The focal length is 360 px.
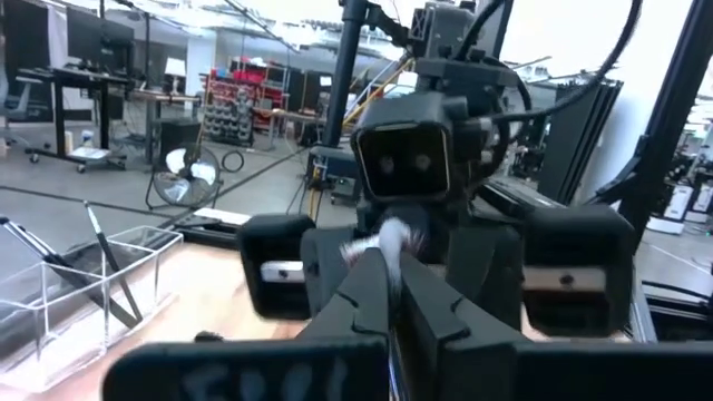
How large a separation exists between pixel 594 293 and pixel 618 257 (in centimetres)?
2.0

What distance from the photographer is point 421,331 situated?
71 mm

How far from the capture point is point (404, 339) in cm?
8.3

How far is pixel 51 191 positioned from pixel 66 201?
10.95 inches

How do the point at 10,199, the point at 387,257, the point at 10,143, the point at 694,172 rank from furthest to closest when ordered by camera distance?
1. the point at 694,172
2. the point at 10,143
3. the point at 10,199
4. the point at 387,257

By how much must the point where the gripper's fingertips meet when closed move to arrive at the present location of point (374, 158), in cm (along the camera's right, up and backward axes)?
(-0.3, 4.1, -6.7)

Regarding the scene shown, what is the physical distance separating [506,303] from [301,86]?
5.13m

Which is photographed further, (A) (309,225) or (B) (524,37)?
(B) (524,37)

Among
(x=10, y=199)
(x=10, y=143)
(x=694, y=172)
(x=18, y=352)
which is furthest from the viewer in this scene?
(x=694, y=172)

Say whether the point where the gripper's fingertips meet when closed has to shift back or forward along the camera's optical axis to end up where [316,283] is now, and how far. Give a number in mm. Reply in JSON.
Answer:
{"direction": "forward", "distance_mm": 51}

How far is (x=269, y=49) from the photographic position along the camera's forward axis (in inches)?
187.33

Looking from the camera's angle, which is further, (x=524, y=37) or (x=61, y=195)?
(x=524, y=37)

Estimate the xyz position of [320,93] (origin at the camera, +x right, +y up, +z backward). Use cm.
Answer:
(-54.4, 152.9, -498.8)

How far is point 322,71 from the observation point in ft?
16.19

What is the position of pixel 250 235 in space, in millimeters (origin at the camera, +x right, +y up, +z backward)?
(-58, -17, -190)

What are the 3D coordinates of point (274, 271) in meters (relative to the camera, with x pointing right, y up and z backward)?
(-0.046, -0.037, -0.197)

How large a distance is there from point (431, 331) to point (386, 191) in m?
0.12

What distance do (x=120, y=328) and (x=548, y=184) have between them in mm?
4116

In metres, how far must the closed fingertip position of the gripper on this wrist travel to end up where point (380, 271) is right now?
0.02

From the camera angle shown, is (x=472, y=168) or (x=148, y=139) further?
(x=148, y=139)

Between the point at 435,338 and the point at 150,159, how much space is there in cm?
432.2

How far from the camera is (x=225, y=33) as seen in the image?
4.62m

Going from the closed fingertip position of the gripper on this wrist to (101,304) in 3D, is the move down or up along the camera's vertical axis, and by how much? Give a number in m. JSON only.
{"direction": "down", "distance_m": 0.078}

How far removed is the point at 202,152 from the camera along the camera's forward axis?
10.453 ft

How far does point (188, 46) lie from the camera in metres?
4.58

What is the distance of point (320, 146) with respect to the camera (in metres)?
0.93

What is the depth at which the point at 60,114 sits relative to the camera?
336.8 centimetres
